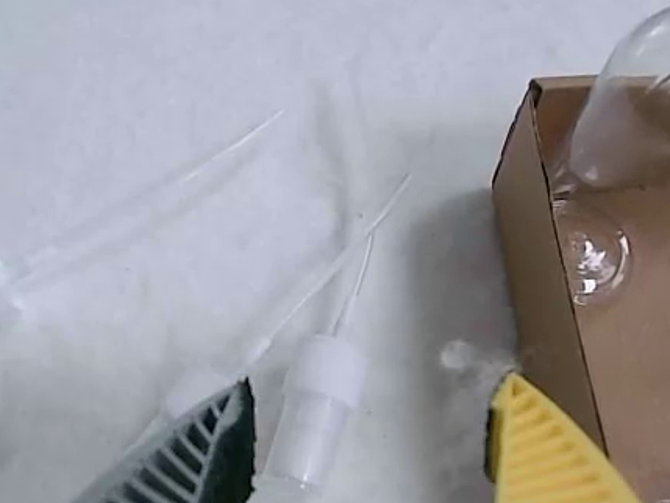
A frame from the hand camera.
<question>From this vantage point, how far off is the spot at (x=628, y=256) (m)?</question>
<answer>Around 0.228 m.</answer>
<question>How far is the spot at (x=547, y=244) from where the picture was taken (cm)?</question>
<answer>The spot at (x=547, y=244) sits about 19.1 cm away.</answer>
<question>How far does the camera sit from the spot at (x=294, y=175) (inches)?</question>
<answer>9.5 in.</answer>
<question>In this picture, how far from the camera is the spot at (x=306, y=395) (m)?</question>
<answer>Depth: 0.197 m.</answer>
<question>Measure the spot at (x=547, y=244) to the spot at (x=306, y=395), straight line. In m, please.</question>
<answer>Just about 0.077 m.</answer>
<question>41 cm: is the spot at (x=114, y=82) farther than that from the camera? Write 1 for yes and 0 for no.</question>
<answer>0</answer>
